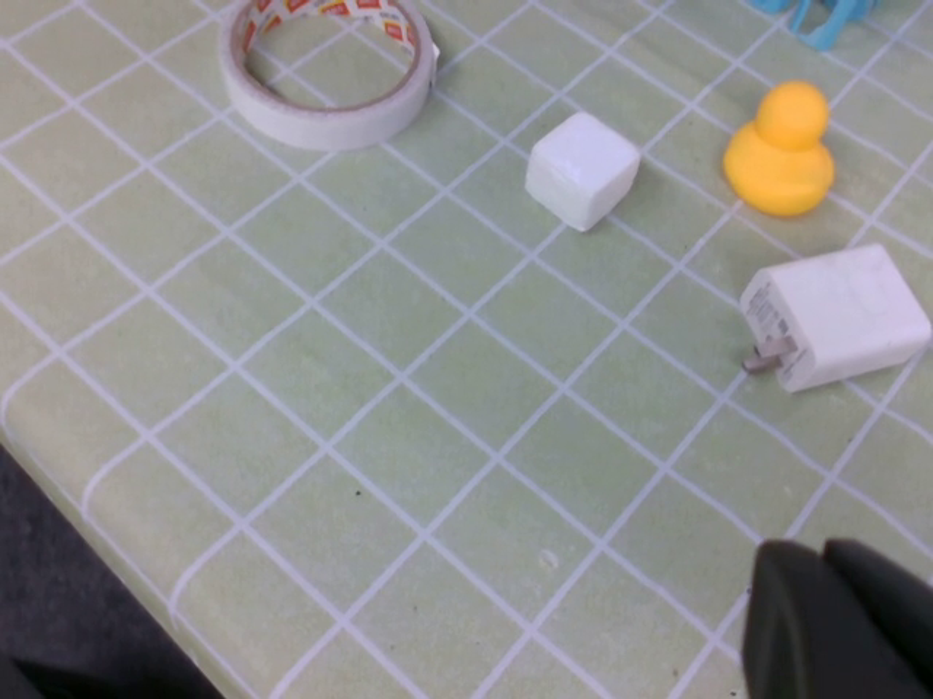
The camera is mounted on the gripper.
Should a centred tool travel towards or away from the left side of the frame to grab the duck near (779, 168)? away from
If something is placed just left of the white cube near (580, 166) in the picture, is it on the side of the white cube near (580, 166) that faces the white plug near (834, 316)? no
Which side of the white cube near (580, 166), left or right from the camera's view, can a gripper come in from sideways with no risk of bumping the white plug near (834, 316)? left
